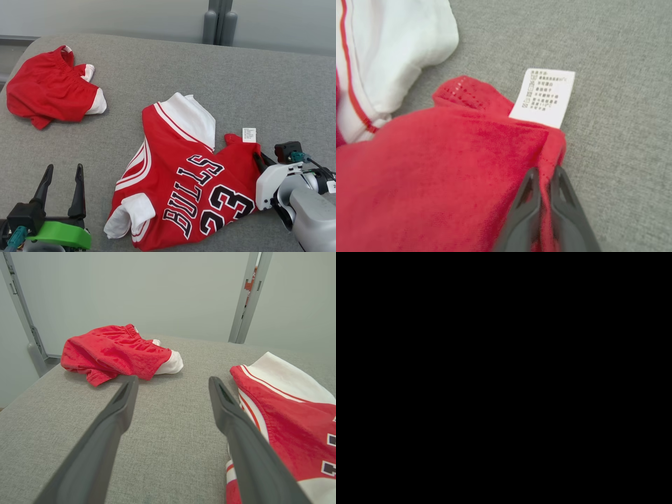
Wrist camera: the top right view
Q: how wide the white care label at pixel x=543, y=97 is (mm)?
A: About 25 millimeters, judging by the image.
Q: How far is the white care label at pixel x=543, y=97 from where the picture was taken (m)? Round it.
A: The white care label at pixel x=543, y=97 sits about 0.11 meters away.
